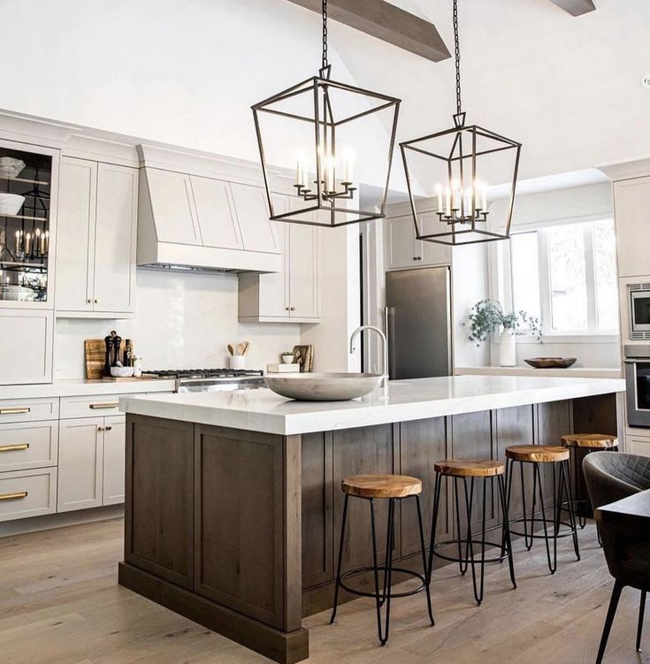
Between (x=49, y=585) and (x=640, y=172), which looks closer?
(x=49, y=585)

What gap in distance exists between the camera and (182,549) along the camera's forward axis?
2.89 meters

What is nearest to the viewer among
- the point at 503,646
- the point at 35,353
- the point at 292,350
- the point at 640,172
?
the point at 503,646

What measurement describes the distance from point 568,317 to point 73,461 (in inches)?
180

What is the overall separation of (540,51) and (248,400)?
3706 mm

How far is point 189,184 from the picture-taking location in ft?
17.1

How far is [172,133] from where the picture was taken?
16.1 ft

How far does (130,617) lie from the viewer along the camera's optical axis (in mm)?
2818

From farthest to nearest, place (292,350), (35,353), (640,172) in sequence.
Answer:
1. (292,350)
2. (640,172)
3. (35,353)

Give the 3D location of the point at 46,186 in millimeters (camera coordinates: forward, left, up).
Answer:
(4469, 1854, 971)

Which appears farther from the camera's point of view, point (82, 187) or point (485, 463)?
point (82, 187)

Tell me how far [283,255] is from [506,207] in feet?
8.05

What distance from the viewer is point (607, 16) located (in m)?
4.60

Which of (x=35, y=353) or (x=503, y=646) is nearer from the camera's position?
(x=503, y=646)

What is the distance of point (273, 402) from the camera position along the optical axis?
2854 mm

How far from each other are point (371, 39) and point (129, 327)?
10.4 ft

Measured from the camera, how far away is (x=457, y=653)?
2.45m

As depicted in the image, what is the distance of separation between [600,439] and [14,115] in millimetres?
4030

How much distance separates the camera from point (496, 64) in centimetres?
527

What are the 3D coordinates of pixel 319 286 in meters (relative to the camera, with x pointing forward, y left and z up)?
(6.29, 0.05, 0.43)

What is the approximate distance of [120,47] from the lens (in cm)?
469

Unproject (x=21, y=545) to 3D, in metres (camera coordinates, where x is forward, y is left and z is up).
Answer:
(4.01, 1.81, -1.27)

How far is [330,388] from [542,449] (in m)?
1.31
